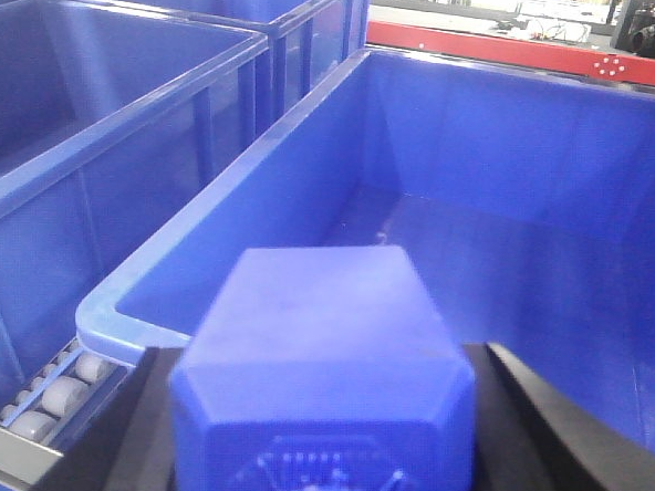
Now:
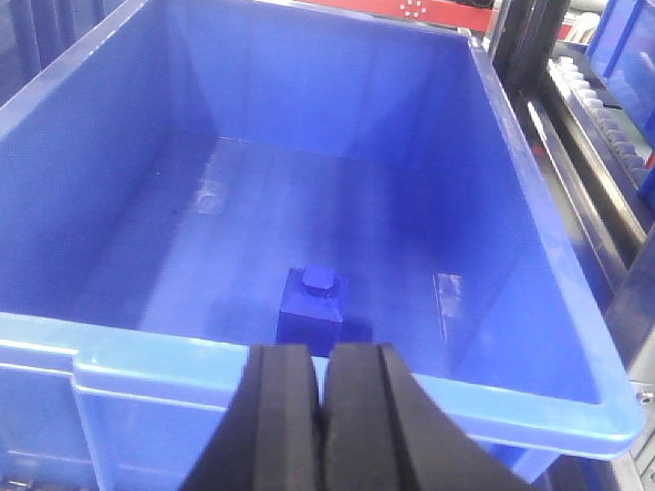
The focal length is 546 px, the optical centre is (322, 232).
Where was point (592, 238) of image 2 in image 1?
out of view
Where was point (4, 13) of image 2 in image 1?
[234, 76]
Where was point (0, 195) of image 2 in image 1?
[224, 238]
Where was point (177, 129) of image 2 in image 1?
[364, 184]
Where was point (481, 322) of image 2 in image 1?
out of view
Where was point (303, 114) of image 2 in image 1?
[492, 177]
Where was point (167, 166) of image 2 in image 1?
[352, 218]
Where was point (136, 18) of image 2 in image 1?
[345, 83]
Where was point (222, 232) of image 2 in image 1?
hidden
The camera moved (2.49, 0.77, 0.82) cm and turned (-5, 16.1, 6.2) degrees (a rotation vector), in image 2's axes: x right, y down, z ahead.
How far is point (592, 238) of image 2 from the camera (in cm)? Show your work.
Match in image 1: out of view, so can't triangulate
Depth ≈ 62.4 cm
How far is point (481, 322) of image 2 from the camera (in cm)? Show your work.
Match in image 1: out of view, so can't triangulate
Depth ≈ 39.6 cm
